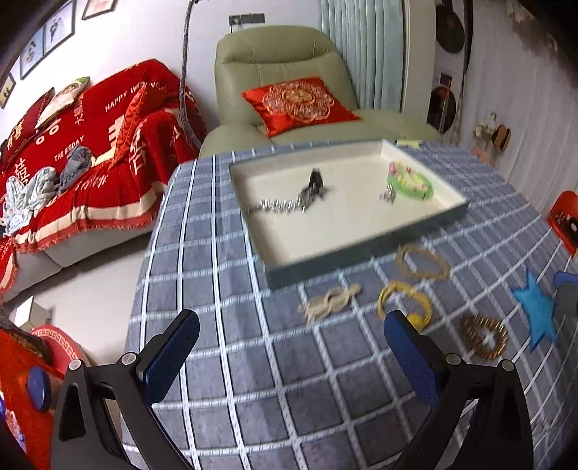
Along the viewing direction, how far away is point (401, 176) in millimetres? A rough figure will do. roughly 281 mm
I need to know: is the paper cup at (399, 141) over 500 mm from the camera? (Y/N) I don't see a paper cup.
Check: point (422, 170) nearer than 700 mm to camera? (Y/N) Y
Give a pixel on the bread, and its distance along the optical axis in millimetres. No bread in view, so I can't say.
